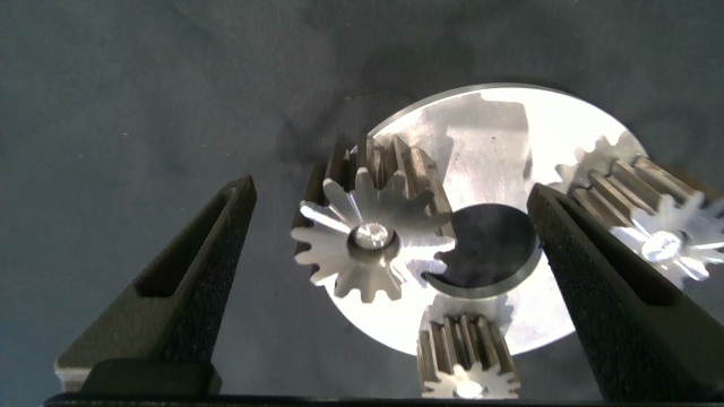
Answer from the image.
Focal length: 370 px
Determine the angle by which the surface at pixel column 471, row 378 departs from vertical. 87°
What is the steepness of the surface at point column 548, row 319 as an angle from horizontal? 1°
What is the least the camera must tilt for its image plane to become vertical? 60°
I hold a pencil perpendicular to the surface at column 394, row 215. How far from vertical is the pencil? 10°
